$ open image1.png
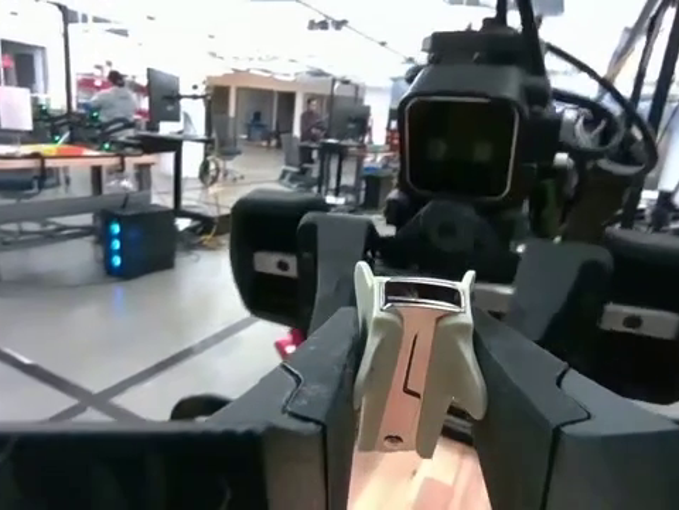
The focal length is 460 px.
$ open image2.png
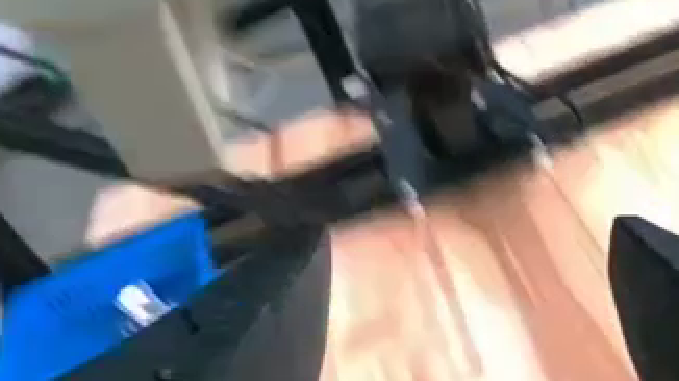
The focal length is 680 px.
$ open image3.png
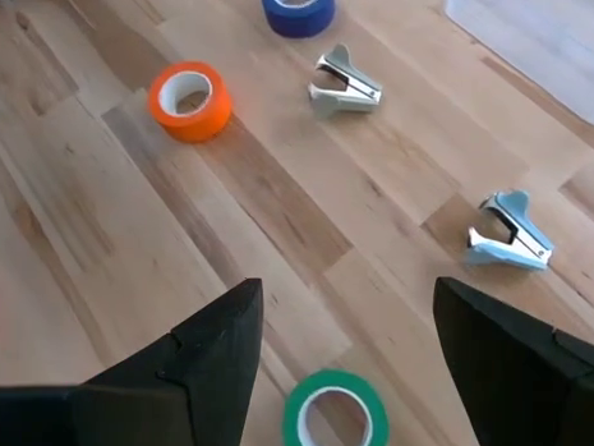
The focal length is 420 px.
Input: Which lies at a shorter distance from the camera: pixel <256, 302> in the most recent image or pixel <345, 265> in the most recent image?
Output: Pixel <256, 302> in the most recent image
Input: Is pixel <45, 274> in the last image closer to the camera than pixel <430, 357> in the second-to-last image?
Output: Yes
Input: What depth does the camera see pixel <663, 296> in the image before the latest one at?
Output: 0.08 m
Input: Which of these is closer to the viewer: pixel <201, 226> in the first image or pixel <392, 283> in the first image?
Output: Pixel <392, 283> in the first image
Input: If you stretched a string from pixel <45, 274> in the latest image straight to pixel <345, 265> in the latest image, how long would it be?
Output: 0.23 m
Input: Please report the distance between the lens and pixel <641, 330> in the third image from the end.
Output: 0.16 m
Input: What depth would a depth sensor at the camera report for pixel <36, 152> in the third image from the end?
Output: 2.98 m
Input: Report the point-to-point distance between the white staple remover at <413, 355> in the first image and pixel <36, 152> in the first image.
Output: 3.54 m
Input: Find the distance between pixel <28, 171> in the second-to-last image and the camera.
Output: 2.86 m
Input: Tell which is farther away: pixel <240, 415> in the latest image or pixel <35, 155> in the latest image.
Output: Pixel <35, 155> in the latest image
